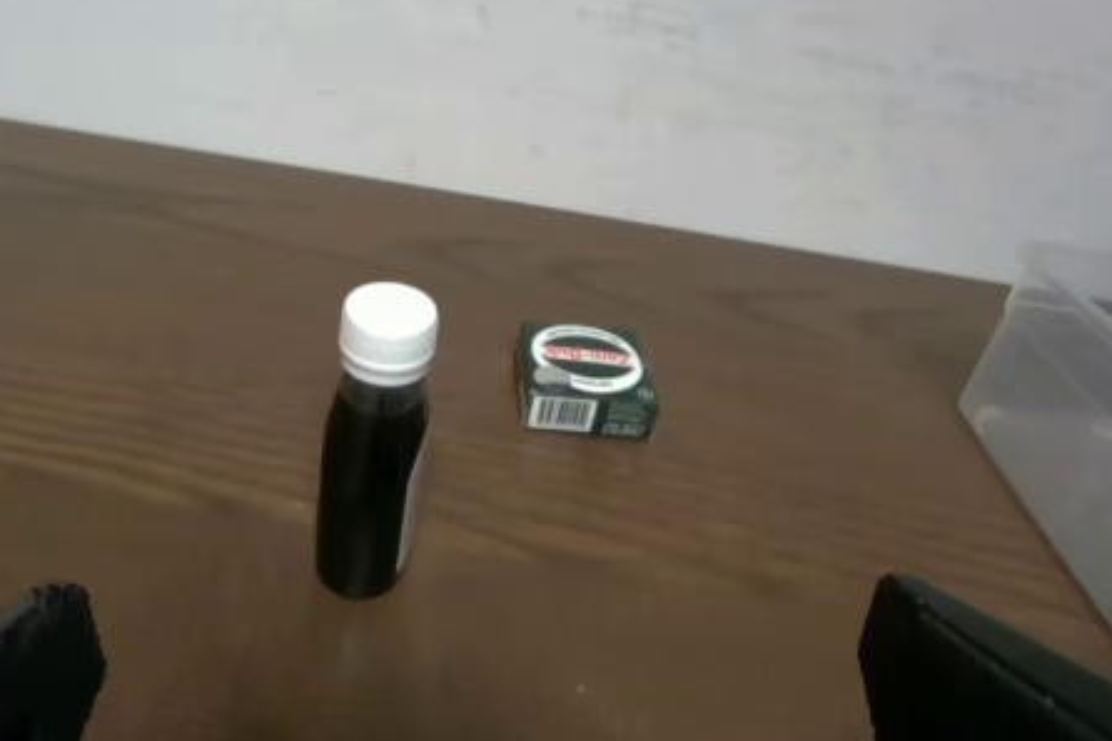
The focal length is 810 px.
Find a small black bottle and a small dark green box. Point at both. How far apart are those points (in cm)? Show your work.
Small black bottle: at (375, 432), depth ≈ 25.8 cm
Small dark green box: at (587, 385), depth ≈ 38.1 cm
Gap across the image ≈ 8.7 cm
Depth gap = 38.1 − 25.8 = 12.3 cm
Distance = √(gap across the image² + depth gap²) = √(8.7² + 12.3²) = 15.1 cm
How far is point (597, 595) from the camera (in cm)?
31.2
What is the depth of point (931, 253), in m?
0.61
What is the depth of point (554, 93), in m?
0.56
